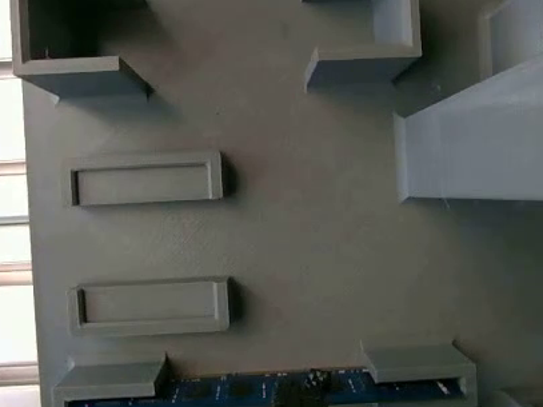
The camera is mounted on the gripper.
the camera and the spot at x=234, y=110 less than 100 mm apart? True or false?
False
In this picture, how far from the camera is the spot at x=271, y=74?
Roughly 198 mm from the viewpoint.
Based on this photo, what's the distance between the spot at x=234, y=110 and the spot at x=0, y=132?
About 92 mm, straight-line.
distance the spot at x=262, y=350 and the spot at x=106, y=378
Estimated: 57 mm.
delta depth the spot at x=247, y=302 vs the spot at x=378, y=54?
By about 41 mm.
